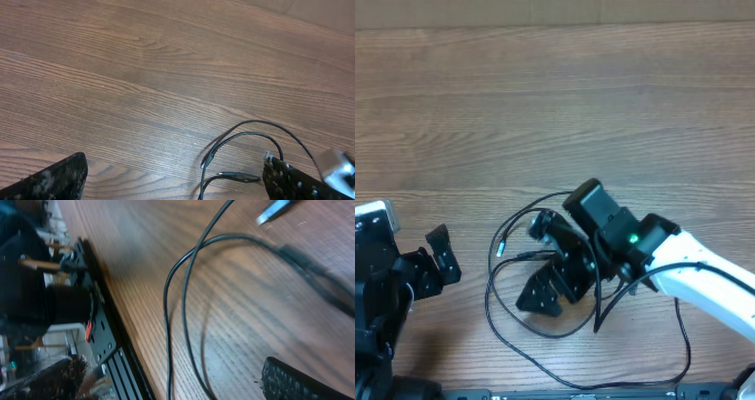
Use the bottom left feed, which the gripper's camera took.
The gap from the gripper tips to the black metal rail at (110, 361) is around 0.217 meters.
